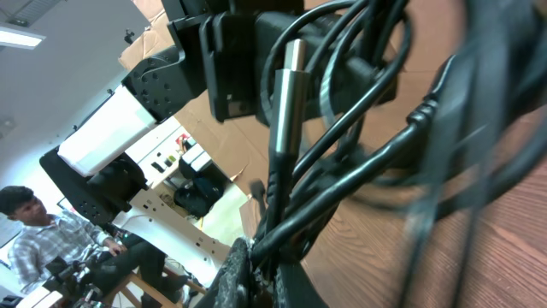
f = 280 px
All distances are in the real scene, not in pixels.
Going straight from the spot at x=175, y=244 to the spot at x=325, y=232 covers 0.344 m.
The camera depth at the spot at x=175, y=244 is 0.443 m.
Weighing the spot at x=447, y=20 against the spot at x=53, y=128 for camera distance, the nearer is the spot at x=447, y=20.
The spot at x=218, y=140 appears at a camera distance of 0.998 m.
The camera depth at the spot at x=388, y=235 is 0.520 m.
